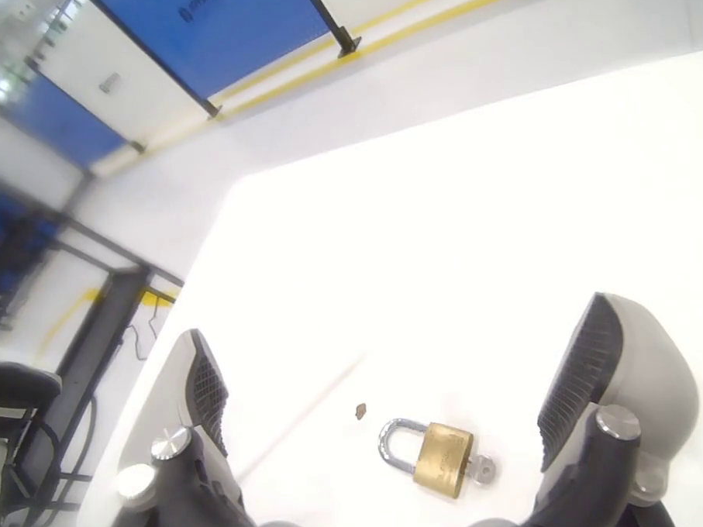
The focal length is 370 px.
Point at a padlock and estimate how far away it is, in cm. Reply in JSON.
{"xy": [444, 462], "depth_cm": 25.8}
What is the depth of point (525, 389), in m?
0.260
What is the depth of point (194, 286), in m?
0.582
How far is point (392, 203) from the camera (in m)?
0.418
